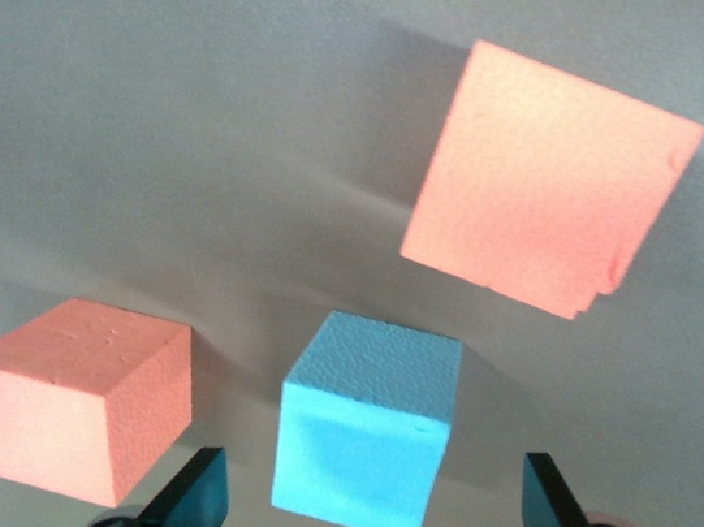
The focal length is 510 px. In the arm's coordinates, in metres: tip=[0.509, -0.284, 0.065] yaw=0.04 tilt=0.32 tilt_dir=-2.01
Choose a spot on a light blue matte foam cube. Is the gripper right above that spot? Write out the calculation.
Light blue matte foam cube: pixel (370, 389)
Spot straight below the gripper: (384, 450)
Offset right in the image ≈ -0.006 m
Offset up in the image ≈ 0.019 m
Image right, in the arm's axes = (cos(yaw), sin(yaw)) = (cos(0.04), sin(0.04)) = (0.999, 0.040)
Image up, in the arm's axes = (-sin(yaw), cos(yaw)) = (-0.040, 0.999)
Move = offset right × image right + offset up × image up = -0.006 × (0.999, 0.040) + 0.019 × (-0.040, 0.999) = (-0.007, 0.019) m
Goal = tip + move = (0.509, -0.284) + (-0.007, 0.019) = (0.502, -0.265) m
Distance to move = √((-0.007)² + 0.019²) = 0.02025 m
Lined up (within 0.02 m)? 0.02025 ≥ 0.02, so no
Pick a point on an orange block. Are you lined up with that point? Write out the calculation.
Orange block: pixel (89, 385)
Spot straight below the gripper: (384, 450)
Offset right in the image ≈ -0.117 m
Offset up in the image ≈ 0.014 m
Image right, in the arm's axes = (cos(yaw), sin(yaw)) = (cos(0.04), sin(0.04)) = (0.999, 0.040)
Image up, in the arm's axes = (-sin(yaw), cos(yaw)) = (-0.040, 0.999)
Move = offset right × image right + offset up × image up = -0.117 × (0.999, 0.040) + 0.014 × (-0.040, 0.999) = (-0.117, 0.009) m
Goal = tip + move = (0.509, -0.284) + (-0.117, 0.009) = (0.392, -0.275) m
Distance to move = √((-0.117)² + 0.009²) = 0.117 m
Lined up (within 0.02 m)? 0.117 ≥ 0.02, so no
